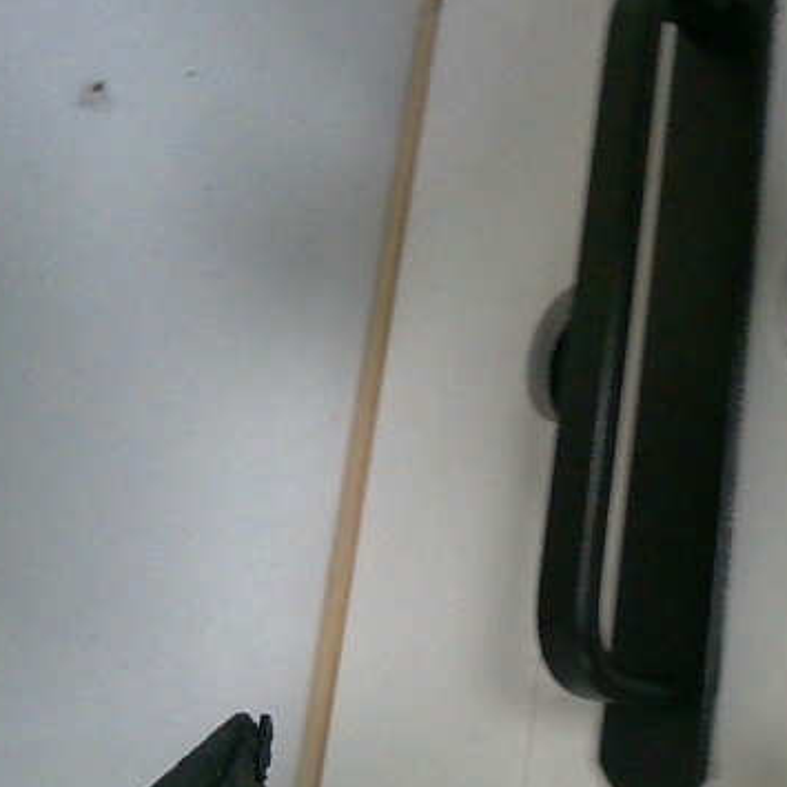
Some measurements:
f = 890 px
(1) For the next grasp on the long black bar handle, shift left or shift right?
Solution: The long black bar handle? right.
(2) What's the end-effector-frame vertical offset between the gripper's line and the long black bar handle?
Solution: Roughly 6.9 centimeters up.
